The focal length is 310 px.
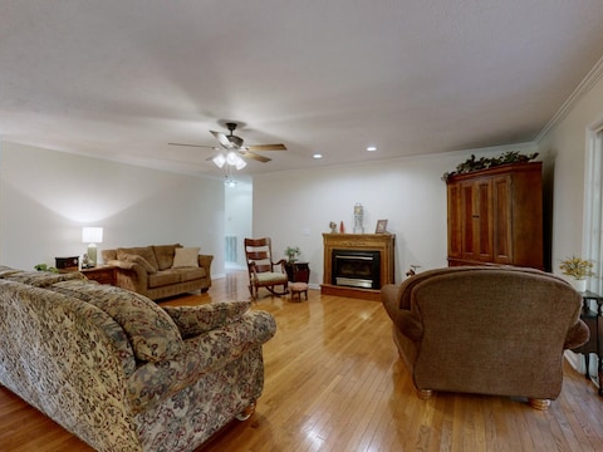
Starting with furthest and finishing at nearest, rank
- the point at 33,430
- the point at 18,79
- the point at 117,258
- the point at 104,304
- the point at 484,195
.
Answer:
the point at 117,258, the point at 484,195, the point at 18,79, the point at 33,430, the point at 104,304

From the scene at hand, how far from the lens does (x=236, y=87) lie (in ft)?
8.50

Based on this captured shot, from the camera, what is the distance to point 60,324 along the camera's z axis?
1518mm

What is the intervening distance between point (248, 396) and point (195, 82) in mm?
2352

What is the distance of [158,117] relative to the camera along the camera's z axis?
3.29 m

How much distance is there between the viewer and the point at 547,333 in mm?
2060

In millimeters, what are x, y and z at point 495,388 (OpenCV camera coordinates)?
(1351, 1131, 2188)

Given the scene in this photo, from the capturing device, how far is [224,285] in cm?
652

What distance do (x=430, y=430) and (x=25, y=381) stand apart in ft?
8.62

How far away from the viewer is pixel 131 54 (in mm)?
2092

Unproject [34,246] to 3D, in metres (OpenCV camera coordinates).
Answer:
(-3.87, 0.30, 4.50)

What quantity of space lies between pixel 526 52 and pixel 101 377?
10.3 feet

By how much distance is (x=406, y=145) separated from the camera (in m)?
4.59

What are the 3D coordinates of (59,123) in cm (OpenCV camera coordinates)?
(-274, -116, 351)

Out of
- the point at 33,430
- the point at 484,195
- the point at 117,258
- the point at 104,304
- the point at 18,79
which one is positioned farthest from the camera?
the point at 117,258

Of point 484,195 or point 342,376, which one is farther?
point 484,195

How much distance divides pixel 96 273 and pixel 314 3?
4.60 meters

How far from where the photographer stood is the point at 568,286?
1979 millimetres

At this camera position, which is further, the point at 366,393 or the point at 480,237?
the point at 480,237

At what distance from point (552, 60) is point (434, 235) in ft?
10.9

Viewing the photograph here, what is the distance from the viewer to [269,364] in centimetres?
286

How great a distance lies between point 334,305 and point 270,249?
6.04 feet

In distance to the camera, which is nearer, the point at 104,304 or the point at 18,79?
the point at 104,304
